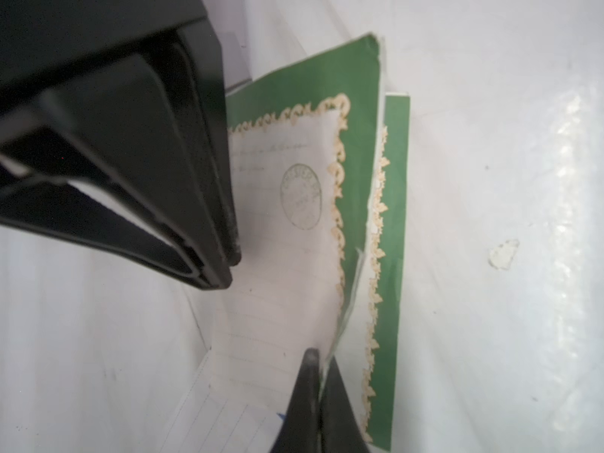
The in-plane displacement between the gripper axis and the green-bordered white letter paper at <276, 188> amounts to 18 mm to the left and 53 mm up.
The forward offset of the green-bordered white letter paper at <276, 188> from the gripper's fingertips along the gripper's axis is 33 mm.
